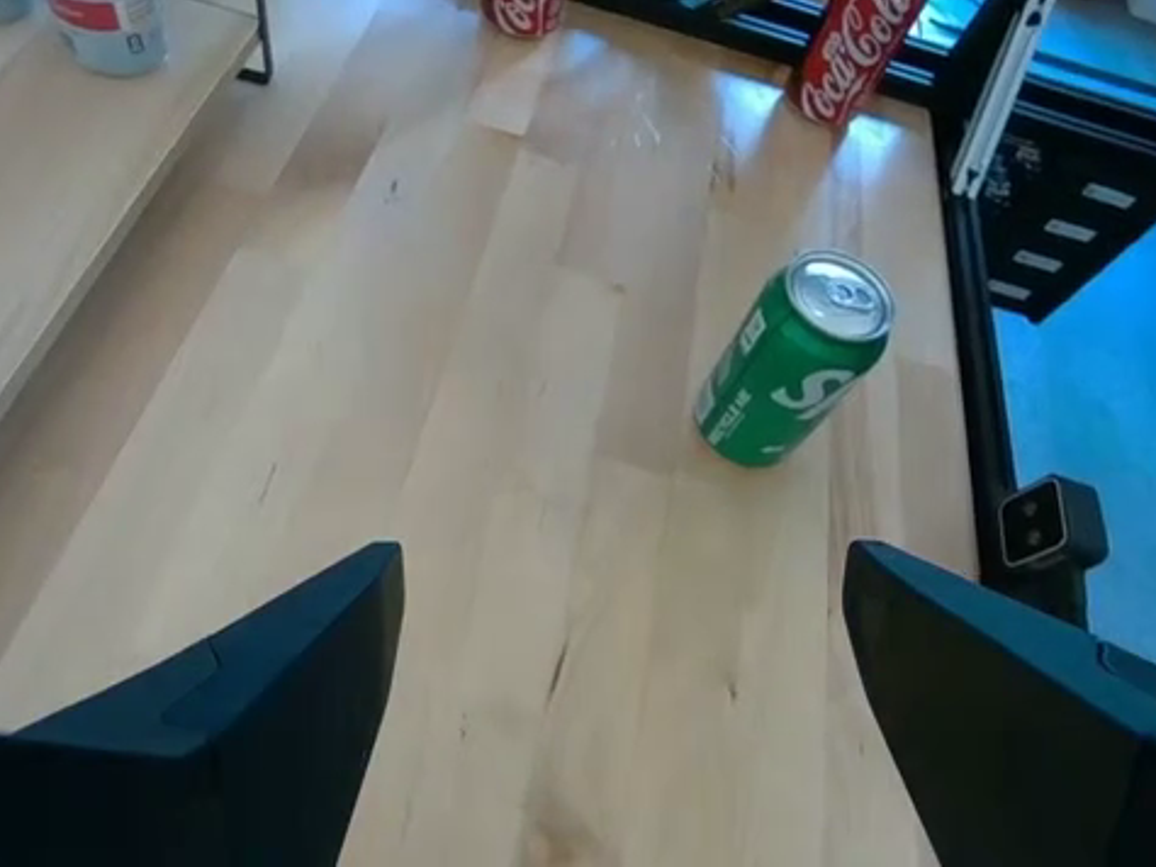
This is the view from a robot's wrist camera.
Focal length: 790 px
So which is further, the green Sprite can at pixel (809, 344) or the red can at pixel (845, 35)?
The red can sits farther back.

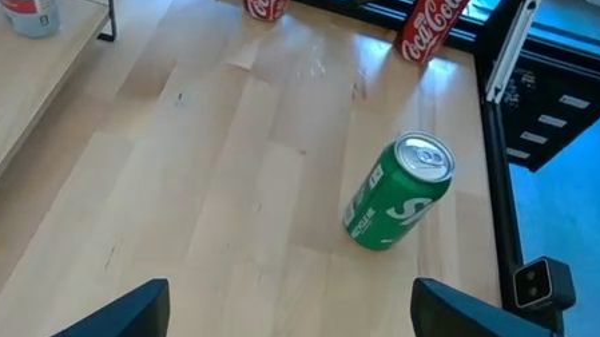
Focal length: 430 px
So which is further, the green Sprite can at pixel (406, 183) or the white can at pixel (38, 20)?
The white can sits farther back.

